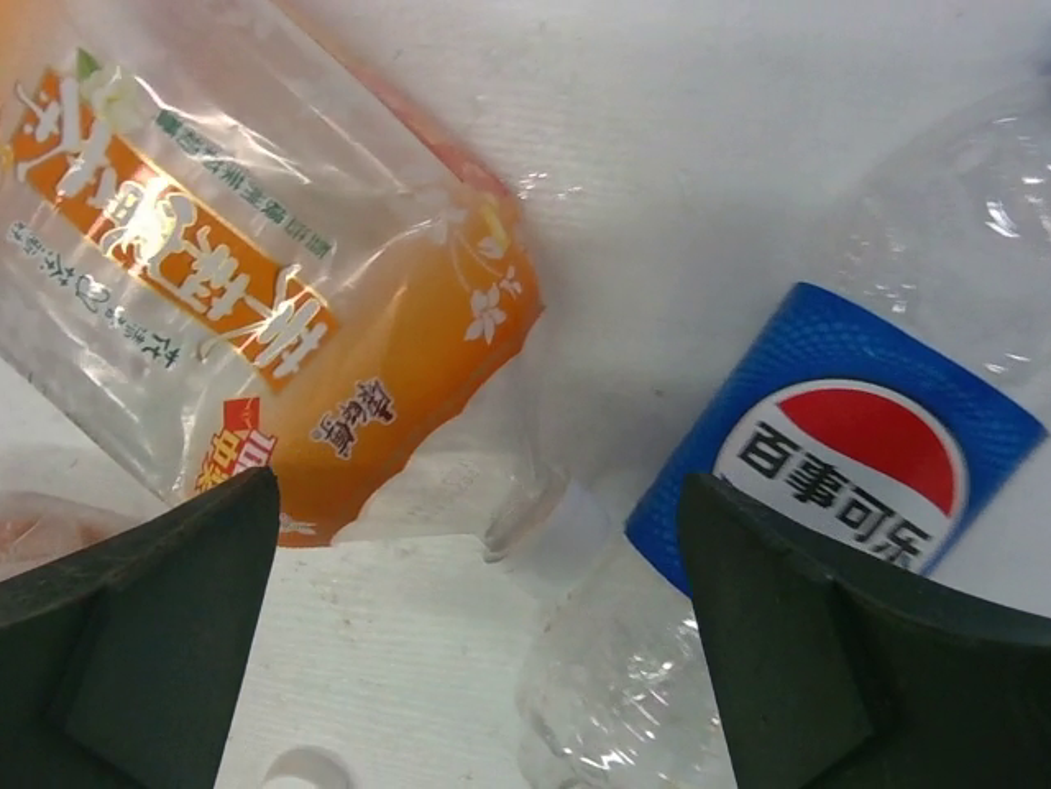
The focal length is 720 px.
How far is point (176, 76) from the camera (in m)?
0.130
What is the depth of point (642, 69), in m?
0.187
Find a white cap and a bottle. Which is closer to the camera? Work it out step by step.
White cap: at (550, 558), depth ≈ 21.9 cm
Bottle: at (923, 354), depth ≈ 15.4 cm
Depths: 15.4 < 21.9
Closer to the camera: bottle
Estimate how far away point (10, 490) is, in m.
0.239
